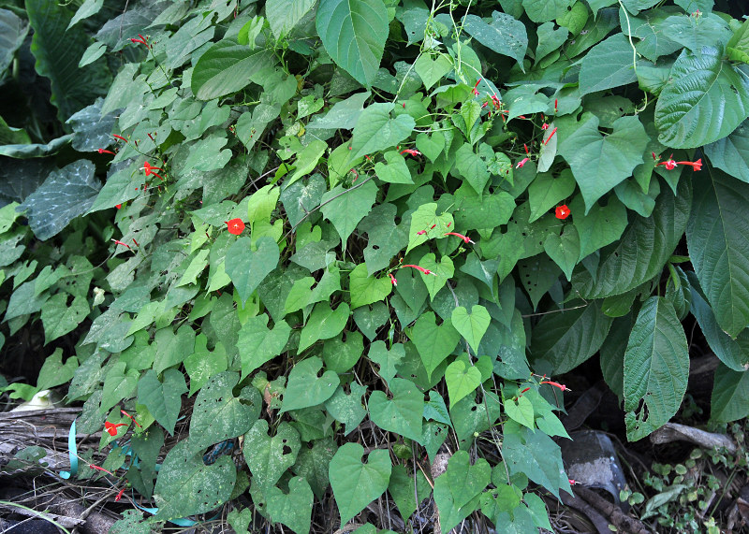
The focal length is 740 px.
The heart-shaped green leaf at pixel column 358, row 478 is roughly 6.6 centimeters across.
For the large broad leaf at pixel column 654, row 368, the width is 7.8 centimeters.
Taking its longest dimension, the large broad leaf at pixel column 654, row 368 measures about 17.0 centimeters.
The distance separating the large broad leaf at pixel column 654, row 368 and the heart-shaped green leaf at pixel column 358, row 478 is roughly 38.5 centimeters.
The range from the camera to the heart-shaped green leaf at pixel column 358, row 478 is 81.5 centimeters.
